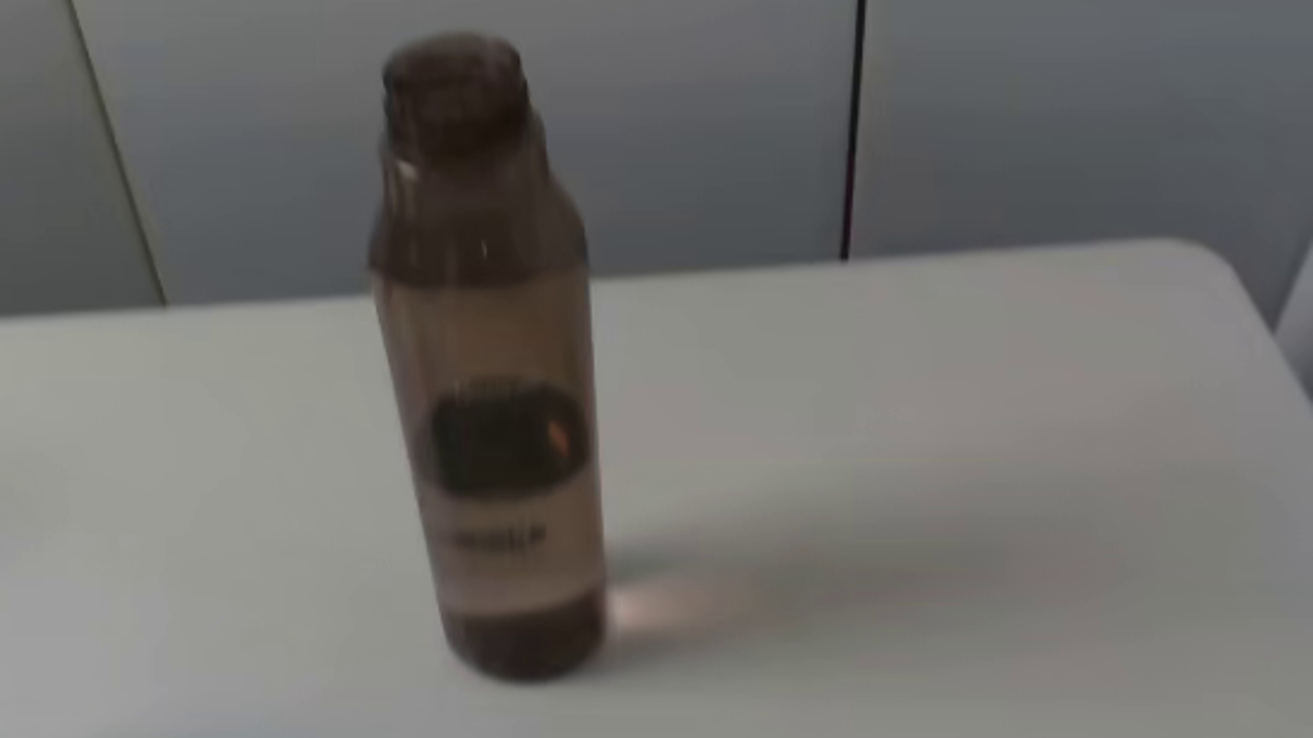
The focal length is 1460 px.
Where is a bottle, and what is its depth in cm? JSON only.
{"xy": [480, 255], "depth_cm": 40.6}
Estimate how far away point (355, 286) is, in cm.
93.4
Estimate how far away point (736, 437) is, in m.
0.609
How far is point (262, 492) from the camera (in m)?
0.606
